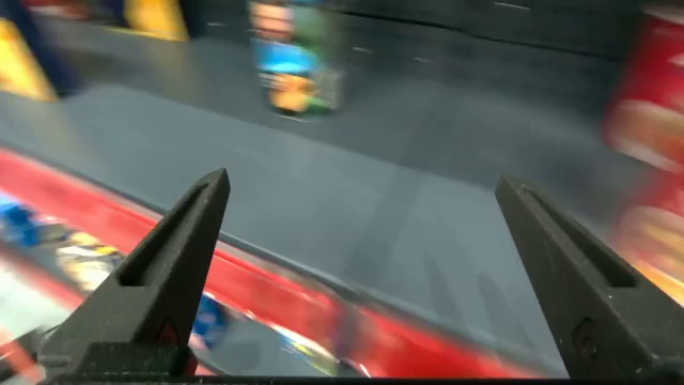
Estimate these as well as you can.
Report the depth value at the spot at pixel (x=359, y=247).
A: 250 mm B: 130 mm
A
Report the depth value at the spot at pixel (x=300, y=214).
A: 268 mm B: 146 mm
A
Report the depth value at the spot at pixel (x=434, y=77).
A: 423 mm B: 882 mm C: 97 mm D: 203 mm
A
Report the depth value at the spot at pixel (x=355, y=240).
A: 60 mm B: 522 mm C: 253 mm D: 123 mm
C
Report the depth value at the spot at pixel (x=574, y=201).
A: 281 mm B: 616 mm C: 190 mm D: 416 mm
A
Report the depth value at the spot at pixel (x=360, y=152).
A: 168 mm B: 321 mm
B
